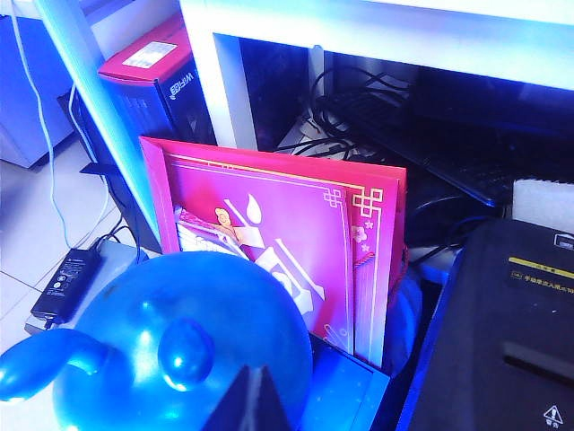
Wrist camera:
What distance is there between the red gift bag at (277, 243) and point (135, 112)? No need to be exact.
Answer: 30 cm
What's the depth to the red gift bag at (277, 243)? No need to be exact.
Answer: 54 cm
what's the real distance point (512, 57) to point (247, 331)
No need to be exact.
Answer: 33 cm
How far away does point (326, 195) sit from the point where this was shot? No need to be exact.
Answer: 47 cm
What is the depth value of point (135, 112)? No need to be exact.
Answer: 61 cm
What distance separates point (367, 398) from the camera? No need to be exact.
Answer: 54 cm
